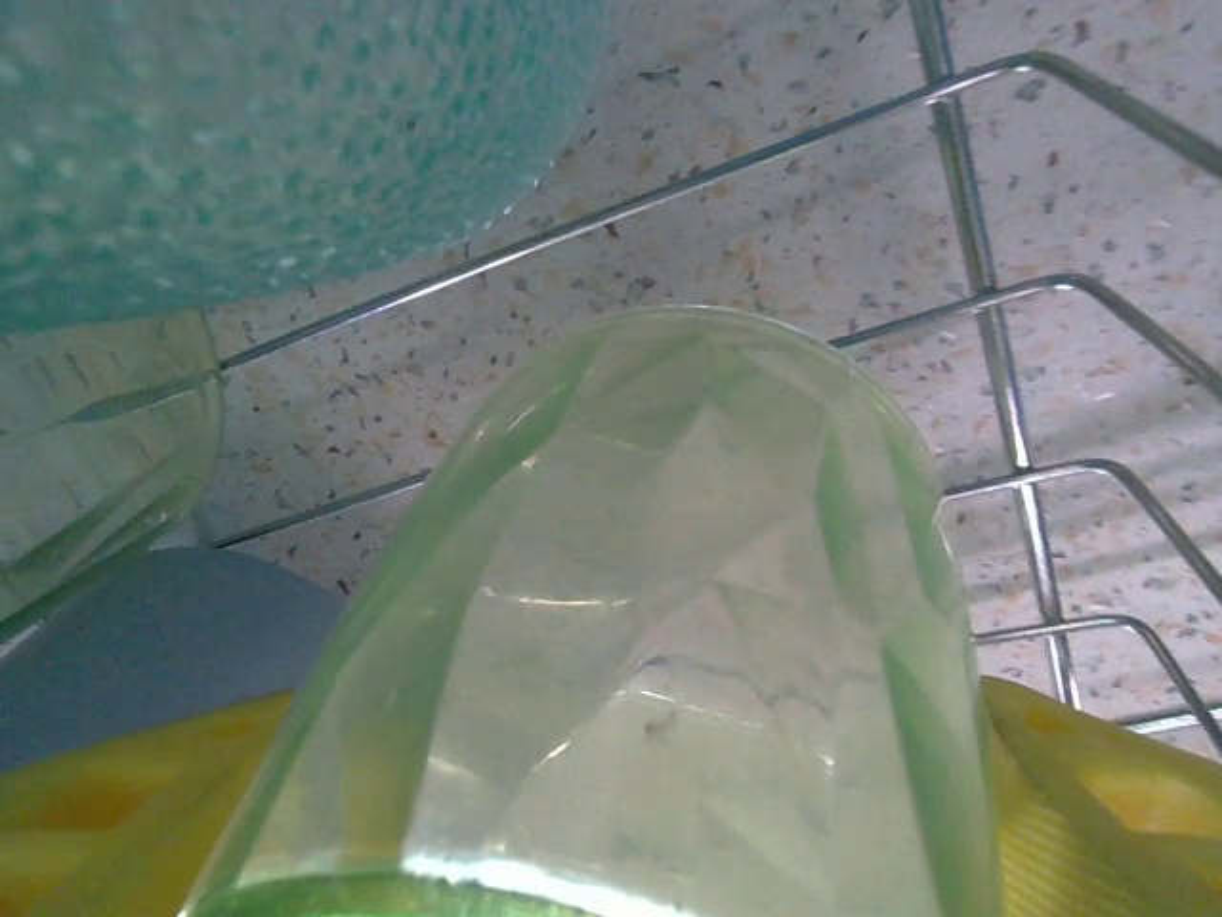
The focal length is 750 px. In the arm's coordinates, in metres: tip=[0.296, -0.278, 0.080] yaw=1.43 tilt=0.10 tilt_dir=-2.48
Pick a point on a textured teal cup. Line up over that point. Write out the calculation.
Textured teal cup: at (251, 134)
Going straight down, the gripper lands at: (647, 493)
Offset right in the picture ≈ -0.023 m
Offset up in the picture ≈ 0.068 m
Picture right, in the arm's axes = (cos(yaw), sin(yaw)) = (cos(1.43), sin(1.43)) = (0.140, 0.990)
Picture up, in the arm's axes = (-sin(yaw), cos(yaw)) = (-0.990, 0.140)
Move = offset right × picture right + offset up × picture up = -0.023 × (0.140, 0.990) + 0.068 × (-0.990, 0.140) = (-0.071, -0.013) m
Goal = tip + move = (0.296, -0.278) + (-0.071, -0.013) = (0.225, -0.291) m
Length of the move = √((-0.071)² + (-0.013)²) = 0.072 m
Already lined up (within 0.02 m)? 0.072 ≥ 0.02, so no
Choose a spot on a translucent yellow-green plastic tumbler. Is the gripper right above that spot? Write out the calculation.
Translucent yellow-green plastic tumbler: at (650, 633)
Going straight down, the gripper lands at: (647, 493)
Offset right in the picture ≈ 0.004 m
Offset up in the picture ≈ 0.027 m (measured parallel to the ground, though from here the point appears below the landing spot)
Picture right, in the arm's axes = (cos(yaw), sin(yaw)) = (cos(1.43), sin(1.43)) = (0.140, 0.990)
Picture up, in the arm's axes = (-sin(yaw), cos(yaw)) = (-0.990, 0.140)
Move = offset right × picture right + offset up × picture up = 0.004 × (0.140, 0.990) + 0.027 × (-0.990, 0.140) = (-0.026, 0.008) m
Goal = tip + move = (0.296, -0.278) + (-0.026, 0.008) = (0.270, -0.270) m
Length of the move = √((-0.026)² + 0.008²) = 0.027 m
Lined up (within 0.02 m)? 0.027 ≥ 0.02, so no
